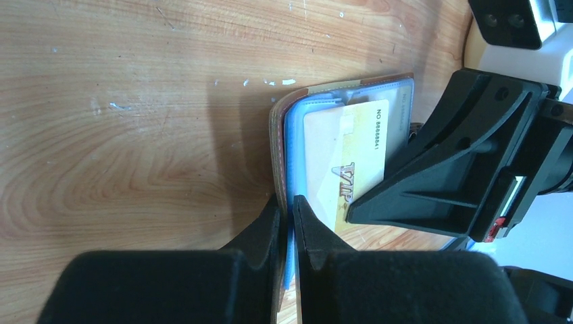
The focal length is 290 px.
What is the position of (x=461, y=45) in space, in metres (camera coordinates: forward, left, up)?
(0.298, -0.176, 0.123)

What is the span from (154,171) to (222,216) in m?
0.041

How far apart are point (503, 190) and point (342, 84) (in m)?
0.116

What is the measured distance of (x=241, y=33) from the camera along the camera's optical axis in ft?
0.410

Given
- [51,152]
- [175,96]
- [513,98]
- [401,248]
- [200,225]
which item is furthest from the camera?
[401,248]

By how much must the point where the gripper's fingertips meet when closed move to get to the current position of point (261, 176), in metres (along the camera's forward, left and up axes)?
(0.002, 0.015, 0.012)

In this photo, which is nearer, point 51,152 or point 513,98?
point 51,152

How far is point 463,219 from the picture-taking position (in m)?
0.193

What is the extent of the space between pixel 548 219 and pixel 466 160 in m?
0.585

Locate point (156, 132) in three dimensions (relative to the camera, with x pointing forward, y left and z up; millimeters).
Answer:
(110, 51, 12)

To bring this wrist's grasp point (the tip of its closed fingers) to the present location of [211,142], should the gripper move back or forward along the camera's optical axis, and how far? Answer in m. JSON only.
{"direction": "back", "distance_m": 0.022}

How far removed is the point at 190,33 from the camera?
4.34 inches

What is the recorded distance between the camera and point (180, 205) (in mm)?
124

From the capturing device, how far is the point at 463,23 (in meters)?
0.289

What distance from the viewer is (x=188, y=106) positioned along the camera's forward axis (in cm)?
11.6

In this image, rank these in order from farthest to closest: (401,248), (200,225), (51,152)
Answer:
(401,248)
(200,225)
(51,152)

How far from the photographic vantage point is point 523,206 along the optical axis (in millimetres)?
180

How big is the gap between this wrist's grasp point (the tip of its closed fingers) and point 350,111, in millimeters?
61

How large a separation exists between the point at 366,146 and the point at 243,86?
0.087m

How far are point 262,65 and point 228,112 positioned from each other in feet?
0.092

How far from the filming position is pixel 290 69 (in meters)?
0.149

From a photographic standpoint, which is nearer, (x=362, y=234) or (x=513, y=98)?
(x=513, y=98)

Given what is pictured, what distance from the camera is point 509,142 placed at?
6.52 inches

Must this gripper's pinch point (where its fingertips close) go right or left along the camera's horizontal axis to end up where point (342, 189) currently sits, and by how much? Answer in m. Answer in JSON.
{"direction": "right", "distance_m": 0.032}

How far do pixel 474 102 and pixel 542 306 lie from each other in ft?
0.988

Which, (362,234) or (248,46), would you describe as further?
(362,234)

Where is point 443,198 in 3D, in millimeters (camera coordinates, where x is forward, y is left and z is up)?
(187, -98, -21)
